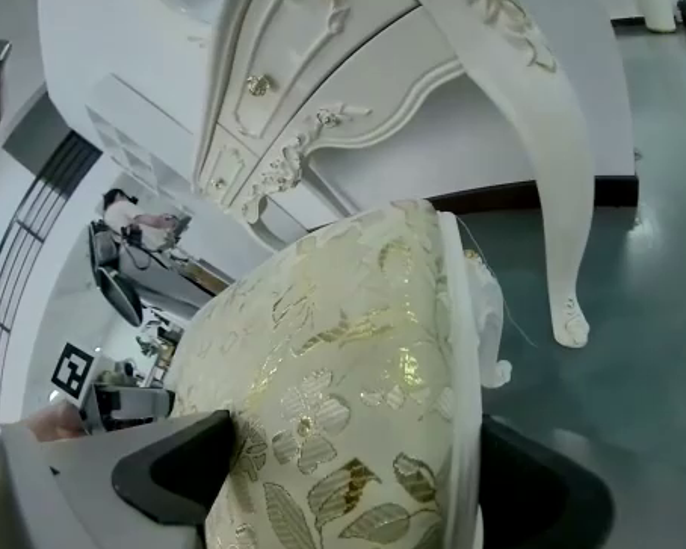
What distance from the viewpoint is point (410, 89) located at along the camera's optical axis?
199mm

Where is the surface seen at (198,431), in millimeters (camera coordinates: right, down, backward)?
(-59, 62, -70)

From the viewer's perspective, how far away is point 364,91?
0.23m

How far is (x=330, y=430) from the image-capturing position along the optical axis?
0.08m

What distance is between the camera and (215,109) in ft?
1.13

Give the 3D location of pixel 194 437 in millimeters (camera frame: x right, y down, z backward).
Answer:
(-58, 61, -66)

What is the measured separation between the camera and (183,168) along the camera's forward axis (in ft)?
2.02

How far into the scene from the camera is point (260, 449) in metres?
0.09

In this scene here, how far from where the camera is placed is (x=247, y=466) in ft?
0.27

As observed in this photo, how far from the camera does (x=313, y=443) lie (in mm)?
77

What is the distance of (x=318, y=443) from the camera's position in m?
0.08
